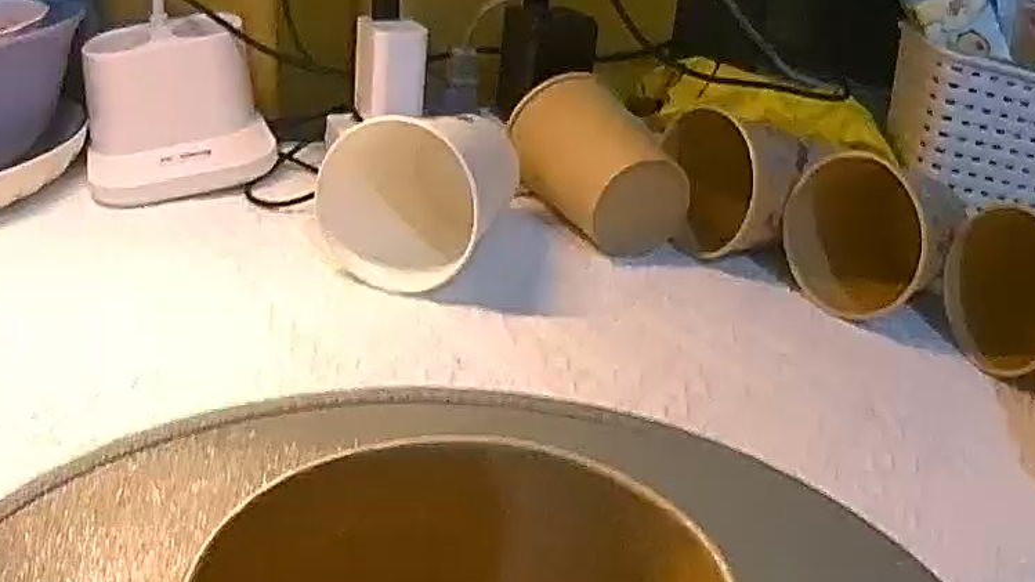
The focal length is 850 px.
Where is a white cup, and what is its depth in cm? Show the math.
Position in the image: (411, 191)
Opposite edges: (416, 117), (419, 293)
Apparent span = sqrt((419 - 416)^2 + (293 - 117)^2) = 176 px
True span ≈ 7.1 cm
Depth = focal length * true span / apparent span = 850 * 7.1 / 176 = 34.3 cm
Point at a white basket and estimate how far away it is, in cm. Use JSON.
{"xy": [995, 129], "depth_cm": 37.3}
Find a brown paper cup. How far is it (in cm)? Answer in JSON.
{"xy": [596, 161], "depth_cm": 36.6}
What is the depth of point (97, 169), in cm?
40.9
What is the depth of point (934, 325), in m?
0.35
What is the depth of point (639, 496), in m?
0.12
